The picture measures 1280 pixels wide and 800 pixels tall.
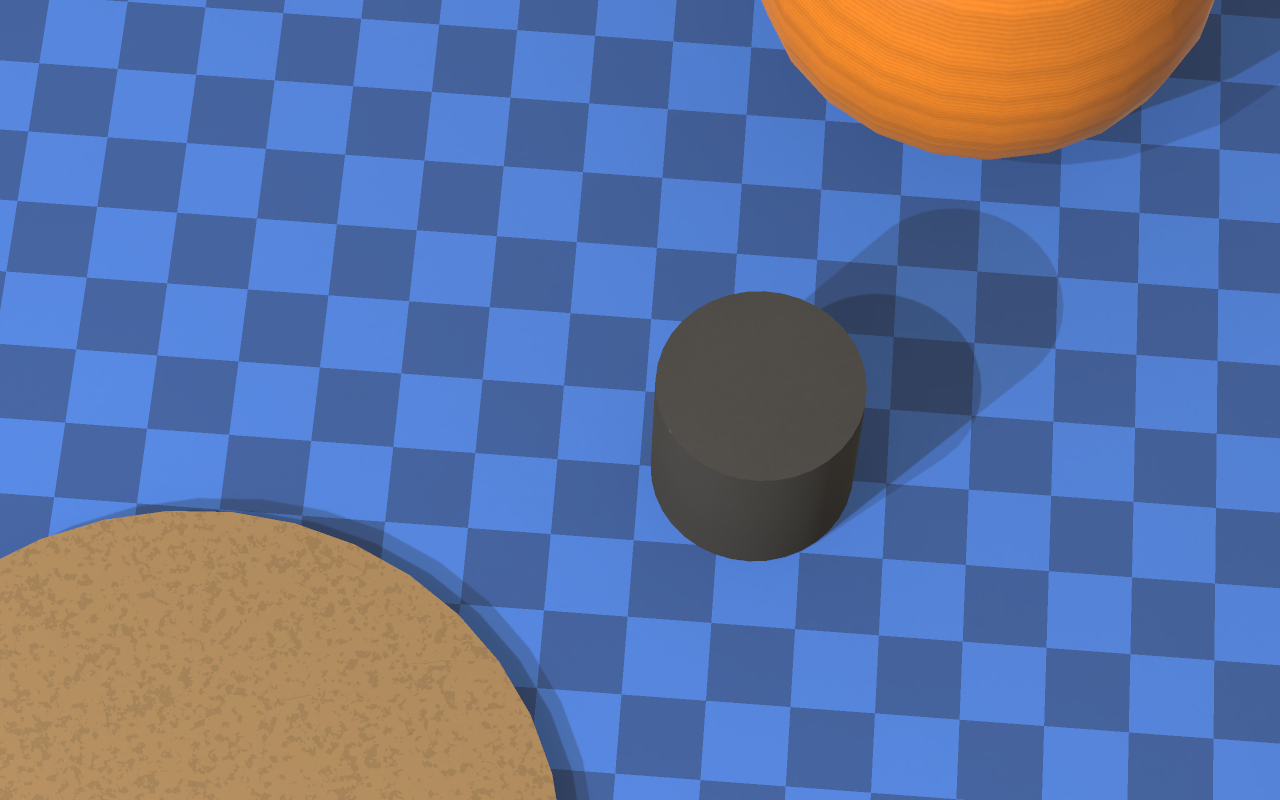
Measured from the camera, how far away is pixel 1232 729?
1.779 ft

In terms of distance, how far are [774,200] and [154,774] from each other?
12.0 cm

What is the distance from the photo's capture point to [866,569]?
0.551 meters

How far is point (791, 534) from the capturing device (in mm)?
545

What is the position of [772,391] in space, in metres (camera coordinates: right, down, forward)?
(0.017, -0.001, 0.534)

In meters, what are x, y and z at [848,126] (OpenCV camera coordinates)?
(0.030, -0.039, 0.581)

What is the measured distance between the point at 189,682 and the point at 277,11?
0.106m

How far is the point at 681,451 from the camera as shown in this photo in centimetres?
53.1

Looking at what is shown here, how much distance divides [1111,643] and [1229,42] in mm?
96

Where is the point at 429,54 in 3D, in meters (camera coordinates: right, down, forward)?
(-0.030, -0.049, 0.585)

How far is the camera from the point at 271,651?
540 millimetres

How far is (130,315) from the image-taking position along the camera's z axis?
1.855 feet

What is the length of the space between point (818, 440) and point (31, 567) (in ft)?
0.348

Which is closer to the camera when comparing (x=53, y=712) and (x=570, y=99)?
(x=53, y=712)

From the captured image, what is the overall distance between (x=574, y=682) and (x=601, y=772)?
0.043 ft

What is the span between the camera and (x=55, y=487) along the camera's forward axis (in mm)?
554

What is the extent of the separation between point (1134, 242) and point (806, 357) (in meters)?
0.063

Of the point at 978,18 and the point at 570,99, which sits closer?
the point at 978,18

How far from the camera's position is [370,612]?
1.780 ft

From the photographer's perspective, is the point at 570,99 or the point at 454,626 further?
the point at 570,99

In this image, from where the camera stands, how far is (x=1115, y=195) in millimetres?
577
